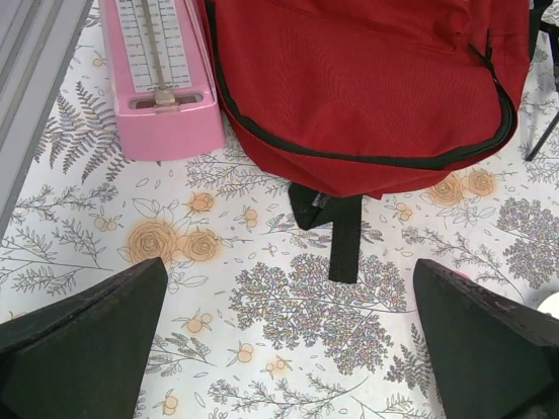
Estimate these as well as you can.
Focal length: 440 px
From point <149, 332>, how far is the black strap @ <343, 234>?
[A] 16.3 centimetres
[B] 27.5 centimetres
B
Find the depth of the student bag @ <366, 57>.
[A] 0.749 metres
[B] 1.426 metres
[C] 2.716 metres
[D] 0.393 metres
D
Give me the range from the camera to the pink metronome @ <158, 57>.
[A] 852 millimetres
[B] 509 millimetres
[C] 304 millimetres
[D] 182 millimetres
C
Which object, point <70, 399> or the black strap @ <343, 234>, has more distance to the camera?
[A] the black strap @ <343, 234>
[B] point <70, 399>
A
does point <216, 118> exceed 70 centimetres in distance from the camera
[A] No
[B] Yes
A
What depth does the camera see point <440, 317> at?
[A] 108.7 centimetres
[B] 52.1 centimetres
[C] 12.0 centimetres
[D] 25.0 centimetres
C
